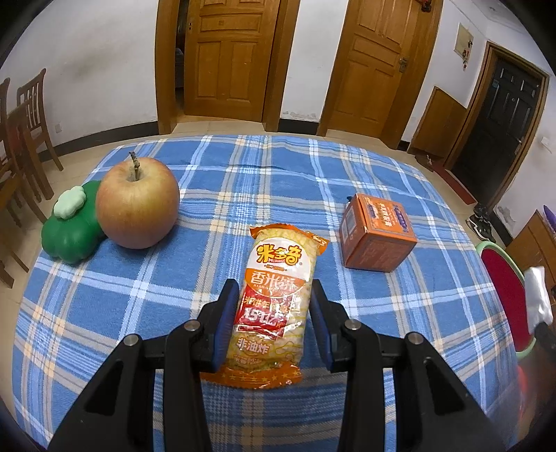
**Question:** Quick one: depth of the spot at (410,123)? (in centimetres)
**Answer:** 172.6 centimetres

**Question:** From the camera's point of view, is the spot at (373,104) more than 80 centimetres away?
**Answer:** yes

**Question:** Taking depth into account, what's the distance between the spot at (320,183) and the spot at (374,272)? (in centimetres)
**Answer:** 11.9 centimetres

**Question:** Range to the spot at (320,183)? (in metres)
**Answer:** 0.236 metres

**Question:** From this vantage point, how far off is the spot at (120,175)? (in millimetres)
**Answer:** 117 millimetres

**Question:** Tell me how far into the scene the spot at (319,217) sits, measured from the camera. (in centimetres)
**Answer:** 19.9 centimetres

